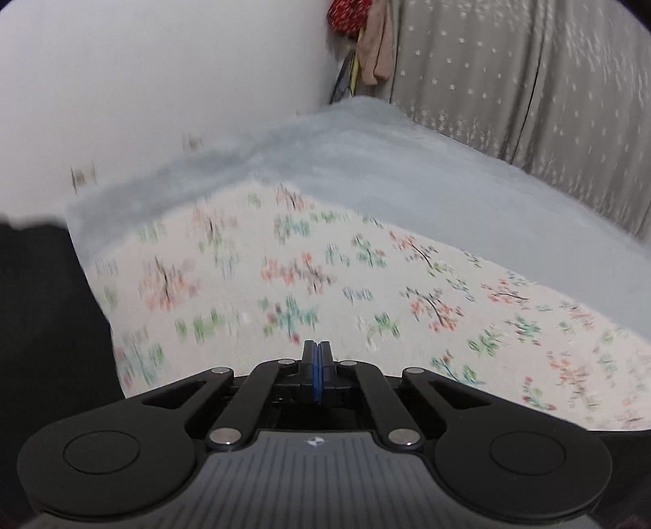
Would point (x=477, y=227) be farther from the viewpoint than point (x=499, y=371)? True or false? True.
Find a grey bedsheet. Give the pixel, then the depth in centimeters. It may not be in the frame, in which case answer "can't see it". (x=427, y=171), 55 centimeters
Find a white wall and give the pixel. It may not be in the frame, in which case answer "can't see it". (x=143, y=81)
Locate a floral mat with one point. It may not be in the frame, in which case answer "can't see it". (x=326, y=285)
